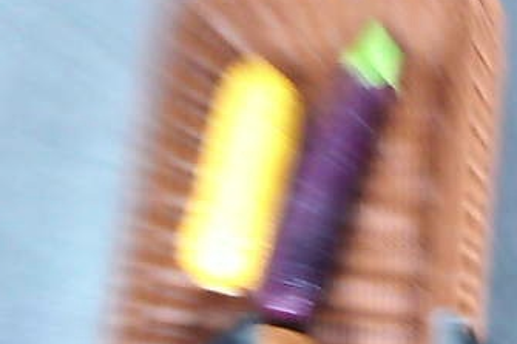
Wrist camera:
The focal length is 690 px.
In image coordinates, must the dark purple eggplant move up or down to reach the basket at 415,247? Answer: down
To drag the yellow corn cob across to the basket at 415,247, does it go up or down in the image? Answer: down
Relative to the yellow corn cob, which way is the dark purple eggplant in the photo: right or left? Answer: right
